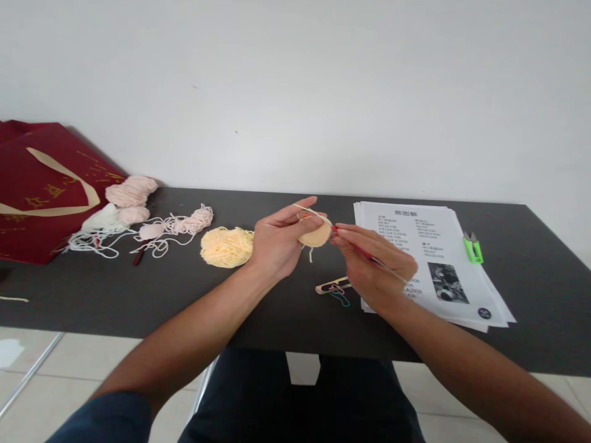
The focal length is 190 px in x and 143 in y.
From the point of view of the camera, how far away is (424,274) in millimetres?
353

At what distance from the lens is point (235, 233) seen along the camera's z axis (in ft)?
1.20

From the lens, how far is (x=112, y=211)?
1.371 ft

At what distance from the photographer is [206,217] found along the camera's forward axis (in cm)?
40.5

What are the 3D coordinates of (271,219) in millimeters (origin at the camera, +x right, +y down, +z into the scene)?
(-33, -4, 257)

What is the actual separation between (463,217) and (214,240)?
589mm

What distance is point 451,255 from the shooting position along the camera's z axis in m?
0.38

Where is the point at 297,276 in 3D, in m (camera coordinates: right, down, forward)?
(0.003, 0.145, 0.376)

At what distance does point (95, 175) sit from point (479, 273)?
0.83 m

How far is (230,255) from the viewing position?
325 millimetres

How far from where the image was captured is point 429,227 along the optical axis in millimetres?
424

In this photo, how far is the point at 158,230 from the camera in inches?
16.05

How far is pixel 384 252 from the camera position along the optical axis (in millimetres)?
208

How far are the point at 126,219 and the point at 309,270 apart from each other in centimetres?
40.5

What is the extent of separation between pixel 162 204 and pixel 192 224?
7.90 inches

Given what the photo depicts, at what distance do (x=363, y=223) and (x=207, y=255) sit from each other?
328 millimetres

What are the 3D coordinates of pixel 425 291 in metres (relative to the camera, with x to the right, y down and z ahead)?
(0.222, 0.159, 0.331)
